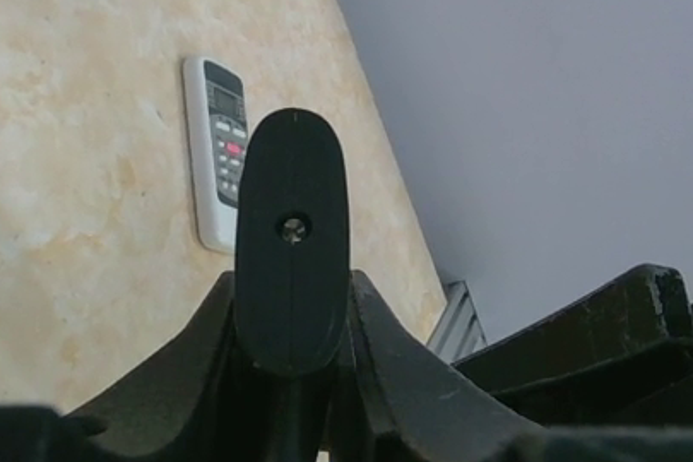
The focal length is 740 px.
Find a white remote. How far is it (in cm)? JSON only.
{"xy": [213, 86], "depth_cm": 50.1}
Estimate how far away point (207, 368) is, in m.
0.098
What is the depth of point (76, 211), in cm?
38.5
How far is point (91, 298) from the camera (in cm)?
37.9
